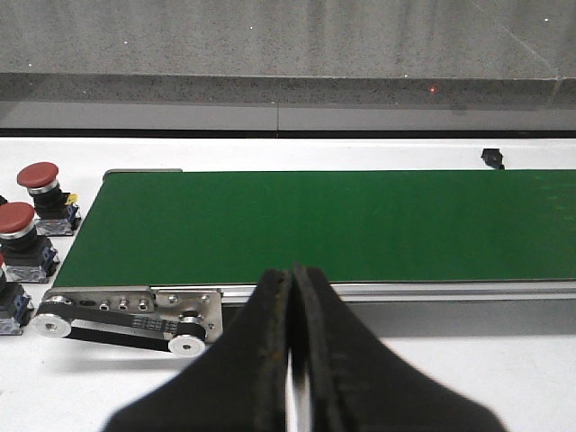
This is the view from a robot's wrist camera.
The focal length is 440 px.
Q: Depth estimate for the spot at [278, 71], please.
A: Around 59.0 centimeters.
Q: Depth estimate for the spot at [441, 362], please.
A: Around 36.8 centimeters.
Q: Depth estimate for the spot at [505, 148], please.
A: Around 62.8 centimeters.
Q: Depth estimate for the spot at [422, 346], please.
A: Around 37.9 centimeters.
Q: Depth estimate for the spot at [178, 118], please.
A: Around 62.4 centimeters.
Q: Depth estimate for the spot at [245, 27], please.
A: Around 73.1 centimeters.
